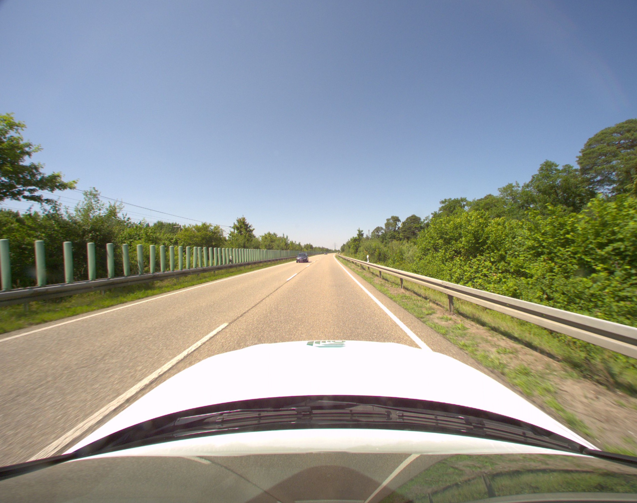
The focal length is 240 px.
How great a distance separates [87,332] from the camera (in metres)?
4.71

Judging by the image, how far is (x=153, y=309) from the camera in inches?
261

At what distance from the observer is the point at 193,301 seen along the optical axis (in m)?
7.68

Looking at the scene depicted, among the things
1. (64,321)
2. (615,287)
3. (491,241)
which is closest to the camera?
(615,287)

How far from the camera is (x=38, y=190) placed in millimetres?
8778

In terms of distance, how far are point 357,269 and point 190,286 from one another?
1381cm

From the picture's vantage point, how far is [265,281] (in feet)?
41.3

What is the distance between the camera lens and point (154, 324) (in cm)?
524

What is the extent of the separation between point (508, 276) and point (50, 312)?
527 inches

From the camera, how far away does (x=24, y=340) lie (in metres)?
4.46

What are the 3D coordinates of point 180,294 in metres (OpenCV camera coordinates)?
(-5.44, 1.66, 9.10)

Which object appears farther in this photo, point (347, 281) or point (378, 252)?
point (378, 252)

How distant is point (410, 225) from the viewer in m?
77.9

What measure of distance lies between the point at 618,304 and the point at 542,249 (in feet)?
8.35

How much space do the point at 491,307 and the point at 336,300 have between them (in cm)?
424

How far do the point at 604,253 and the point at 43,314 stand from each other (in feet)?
45.4

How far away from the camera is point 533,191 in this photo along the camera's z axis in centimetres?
3212

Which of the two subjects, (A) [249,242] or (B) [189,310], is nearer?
(B) [189,310]

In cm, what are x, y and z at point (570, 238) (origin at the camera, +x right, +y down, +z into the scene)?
(627, -30, 605)

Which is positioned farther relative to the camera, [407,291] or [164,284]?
[164,284]

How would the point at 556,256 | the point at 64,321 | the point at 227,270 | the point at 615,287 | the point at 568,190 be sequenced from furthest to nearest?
the point at 568,190
the point at 227,270
the point at 556,256
the point at 64,321
the point at 615,287

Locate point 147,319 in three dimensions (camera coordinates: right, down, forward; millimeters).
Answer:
(-4071, 1600, 5531)

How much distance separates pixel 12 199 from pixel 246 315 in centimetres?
981
